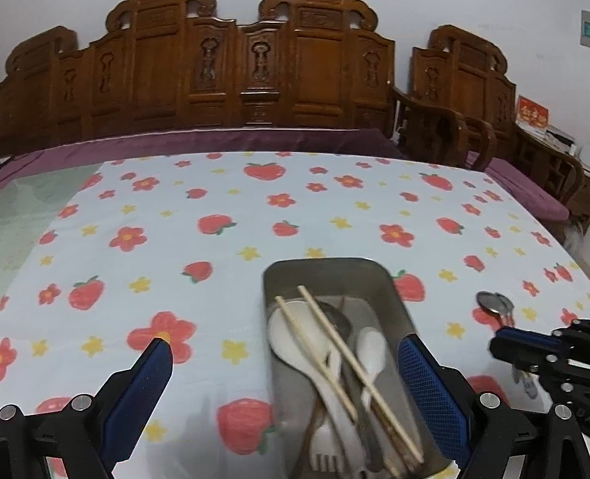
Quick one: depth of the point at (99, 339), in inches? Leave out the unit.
9.4
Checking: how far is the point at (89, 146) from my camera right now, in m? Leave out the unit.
0.994
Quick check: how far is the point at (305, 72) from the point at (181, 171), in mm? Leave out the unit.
866
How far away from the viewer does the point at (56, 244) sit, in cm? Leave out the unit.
34.5
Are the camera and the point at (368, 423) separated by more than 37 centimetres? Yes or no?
No
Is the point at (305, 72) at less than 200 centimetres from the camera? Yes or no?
Yes
